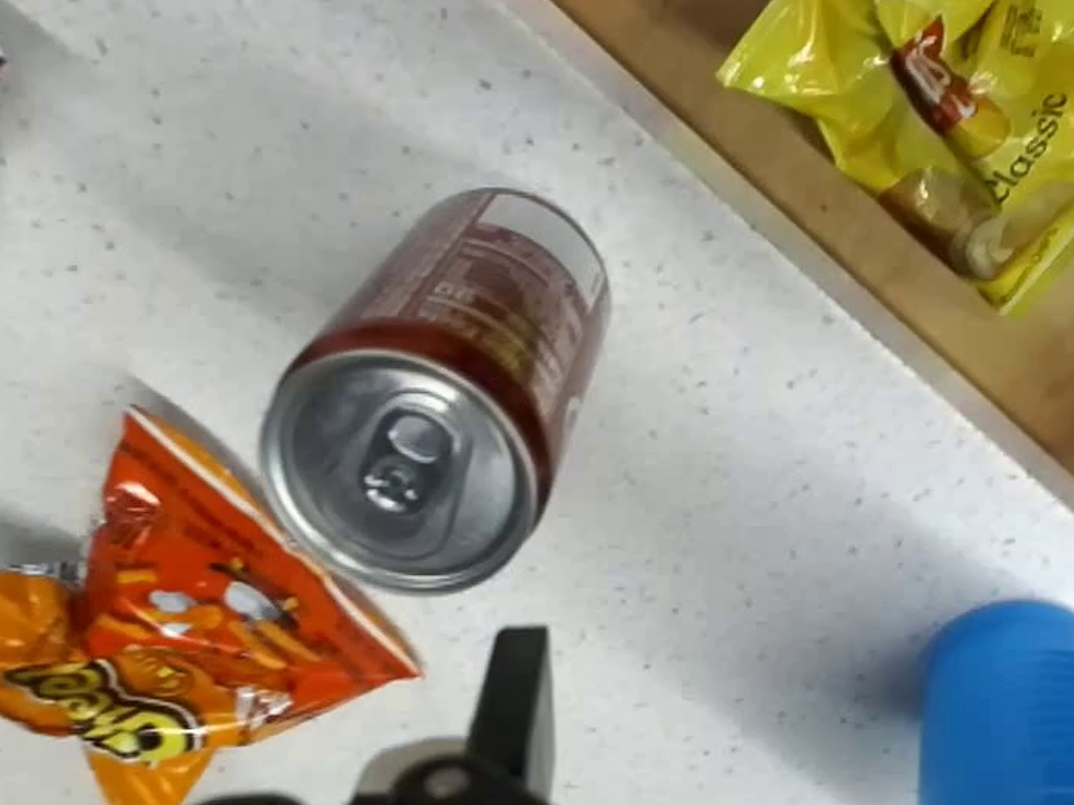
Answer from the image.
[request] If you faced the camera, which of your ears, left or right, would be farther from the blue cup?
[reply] Right
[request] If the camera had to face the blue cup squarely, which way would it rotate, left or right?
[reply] Right
